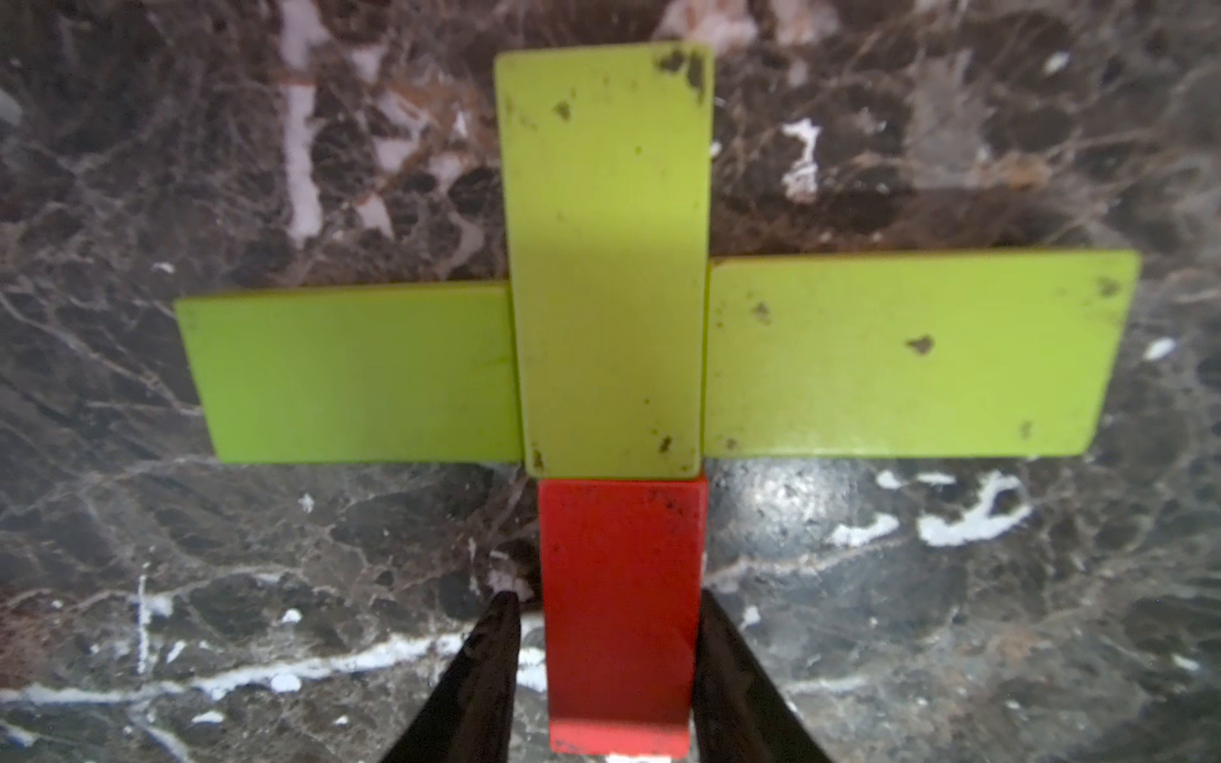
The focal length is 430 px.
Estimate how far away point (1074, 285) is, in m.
0.060
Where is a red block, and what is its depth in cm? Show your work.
Location: (621, 542)
Endpoints: (546, 621), (698, 616)
Size in the image = √((698 - 546)² + (621 - 616)²) = 152 px
Actual size ≈ 2.8 cm
Depth = focal length × actual size / size in the image = 430 × 2.8 / 152 = 7.9 cm
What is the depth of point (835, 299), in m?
0.063
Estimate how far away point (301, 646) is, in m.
0.106
